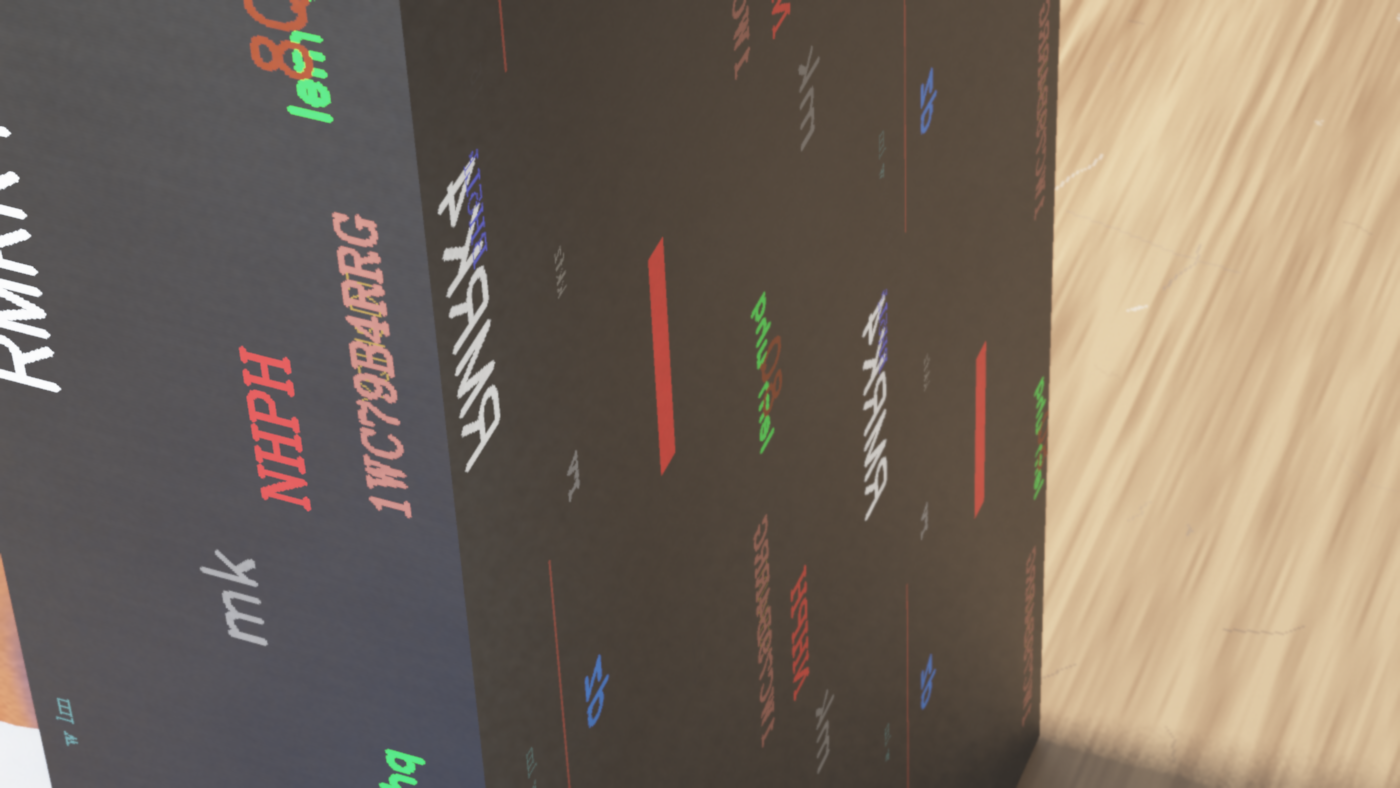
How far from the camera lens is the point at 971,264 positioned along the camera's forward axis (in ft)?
1.828

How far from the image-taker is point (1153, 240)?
763 millimetres

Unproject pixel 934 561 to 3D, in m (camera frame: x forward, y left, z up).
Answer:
(0.577, -0.033, -0.023)

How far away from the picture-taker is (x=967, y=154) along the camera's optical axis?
0.542 metres

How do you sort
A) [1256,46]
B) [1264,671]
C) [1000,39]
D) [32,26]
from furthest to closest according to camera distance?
[1256,46], [1264,671], [1000,39], [32,26]

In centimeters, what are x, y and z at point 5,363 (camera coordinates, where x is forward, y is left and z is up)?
(40.3, 6.8, 0.3)

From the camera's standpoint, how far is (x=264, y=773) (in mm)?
432

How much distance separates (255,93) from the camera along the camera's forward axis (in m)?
0.364

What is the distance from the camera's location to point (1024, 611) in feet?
2.099

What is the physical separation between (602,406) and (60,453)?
0.056 m

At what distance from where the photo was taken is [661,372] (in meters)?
0.441

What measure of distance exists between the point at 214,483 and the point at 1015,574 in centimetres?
24.5

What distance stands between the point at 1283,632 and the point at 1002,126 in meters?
0.164

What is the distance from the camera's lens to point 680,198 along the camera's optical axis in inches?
17.07

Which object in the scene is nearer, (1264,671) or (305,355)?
(305,355)

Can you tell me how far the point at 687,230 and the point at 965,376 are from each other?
0.449ft

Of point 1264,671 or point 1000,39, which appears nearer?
point 1000,39

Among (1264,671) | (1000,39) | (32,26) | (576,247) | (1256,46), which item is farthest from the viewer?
(1256,46)

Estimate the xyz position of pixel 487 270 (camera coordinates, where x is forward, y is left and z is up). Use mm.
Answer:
(385, 20, 12)

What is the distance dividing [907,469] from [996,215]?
0.129 ft

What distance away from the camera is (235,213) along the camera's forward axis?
1.233 feet

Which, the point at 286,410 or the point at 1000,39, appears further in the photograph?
the point at 1000,39

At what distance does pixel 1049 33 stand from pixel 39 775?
0.561 ft
